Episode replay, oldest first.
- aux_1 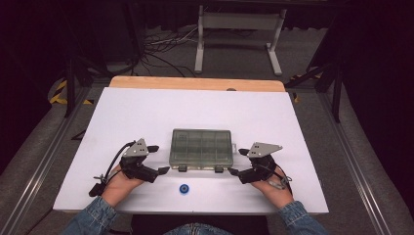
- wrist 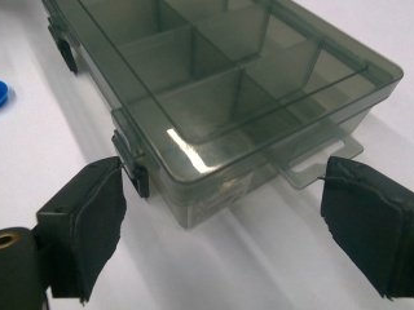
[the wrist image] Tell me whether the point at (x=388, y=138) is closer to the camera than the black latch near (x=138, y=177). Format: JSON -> {"answer": false}
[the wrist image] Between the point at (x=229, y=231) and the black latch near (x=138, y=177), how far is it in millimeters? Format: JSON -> {"answer_mm": 52}
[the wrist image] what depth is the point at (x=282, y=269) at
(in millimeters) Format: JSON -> {"answer_mm": 129}
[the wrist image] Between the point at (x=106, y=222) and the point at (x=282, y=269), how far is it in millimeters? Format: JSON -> {"answer_mm": 88}
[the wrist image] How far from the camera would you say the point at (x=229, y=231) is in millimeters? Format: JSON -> {"answer_mm": 138}
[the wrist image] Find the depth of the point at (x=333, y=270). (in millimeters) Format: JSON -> {"answer_mm": 131}
